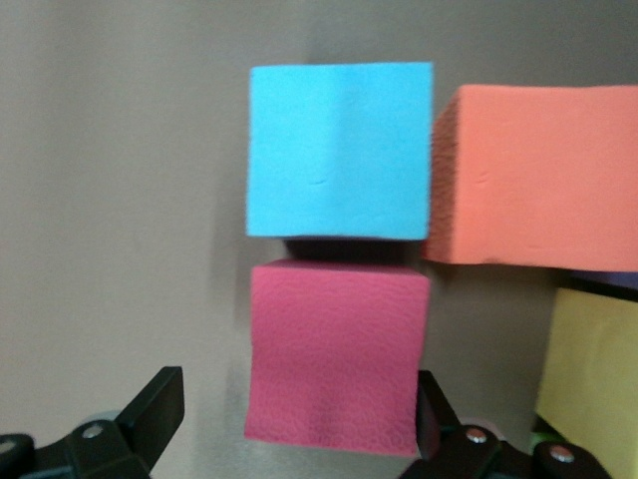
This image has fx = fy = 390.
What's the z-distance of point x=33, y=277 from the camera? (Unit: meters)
0.203 m

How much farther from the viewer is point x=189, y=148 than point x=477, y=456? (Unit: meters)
0.099 m

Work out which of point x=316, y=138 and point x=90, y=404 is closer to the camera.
point x=316, y=138

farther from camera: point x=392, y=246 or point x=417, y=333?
point x=392, y=246

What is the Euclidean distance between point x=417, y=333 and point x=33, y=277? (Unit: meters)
0.200 m

